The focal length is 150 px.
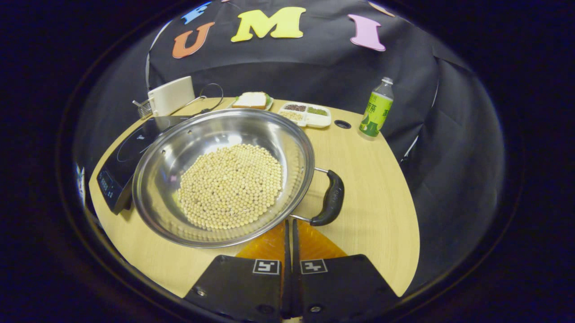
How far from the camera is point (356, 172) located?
26.1 cm

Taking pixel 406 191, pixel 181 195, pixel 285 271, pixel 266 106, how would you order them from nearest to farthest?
pixel 285 271
pixel 181 195
pixel 406 191
pixel 266 106

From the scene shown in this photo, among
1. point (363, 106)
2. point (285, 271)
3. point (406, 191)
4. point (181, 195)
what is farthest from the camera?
point (363, 106)

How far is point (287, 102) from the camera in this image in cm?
52.4

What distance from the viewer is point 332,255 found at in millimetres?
78

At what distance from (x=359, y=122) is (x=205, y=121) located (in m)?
0.468

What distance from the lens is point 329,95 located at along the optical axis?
1.944ft

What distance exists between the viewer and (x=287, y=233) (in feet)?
0.368

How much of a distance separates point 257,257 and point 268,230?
33 mm

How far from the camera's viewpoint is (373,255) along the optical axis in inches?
5.44

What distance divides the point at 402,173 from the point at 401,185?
0.042 metres

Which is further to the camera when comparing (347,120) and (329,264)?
(347,120)

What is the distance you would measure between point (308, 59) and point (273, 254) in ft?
2.378

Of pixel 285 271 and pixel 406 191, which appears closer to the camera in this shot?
pixel 285 271

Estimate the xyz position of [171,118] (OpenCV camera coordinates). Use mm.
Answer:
(-358, -160, 311)

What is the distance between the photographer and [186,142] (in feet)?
0.761

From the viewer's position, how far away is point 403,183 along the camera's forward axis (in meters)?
0.238

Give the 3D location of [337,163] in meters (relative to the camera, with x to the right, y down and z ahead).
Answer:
(0.099, -0.004, 0.281)

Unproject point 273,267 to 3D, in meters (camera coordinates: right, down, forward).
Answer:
(-0.008, 0.064, 0.060)

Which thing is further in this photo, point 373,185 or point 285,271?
point 373,185

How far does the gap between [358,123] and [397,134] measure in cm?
37.9

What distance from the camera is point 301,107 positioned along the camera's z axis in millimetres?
462

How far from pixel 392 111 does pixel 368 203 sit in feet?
2.034
